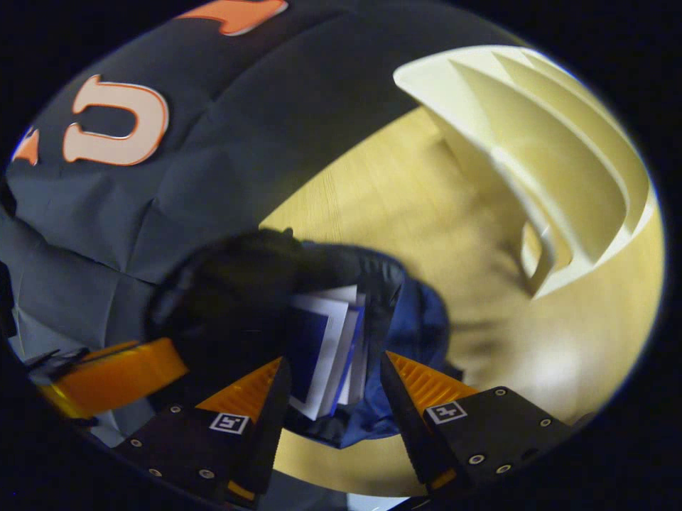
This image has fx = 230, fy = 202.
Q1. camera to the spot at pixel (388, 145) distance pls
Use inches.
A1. Roughly 16.2 in.

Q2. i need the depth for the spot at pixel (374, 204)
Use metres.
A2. Roughly 0.377 m.

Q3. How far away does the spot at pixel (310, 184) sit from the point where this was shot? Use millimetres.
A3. Roughly 546 mm.

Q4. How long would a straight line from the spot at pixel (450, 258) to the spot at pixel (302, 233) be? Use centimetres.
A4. Roughly 31.9 cm.

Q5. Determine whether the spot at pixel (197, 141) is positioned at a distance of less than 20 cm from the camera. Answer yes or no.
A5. No.

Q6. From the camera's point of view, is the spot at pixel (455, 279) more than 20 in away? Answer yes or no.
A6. No.

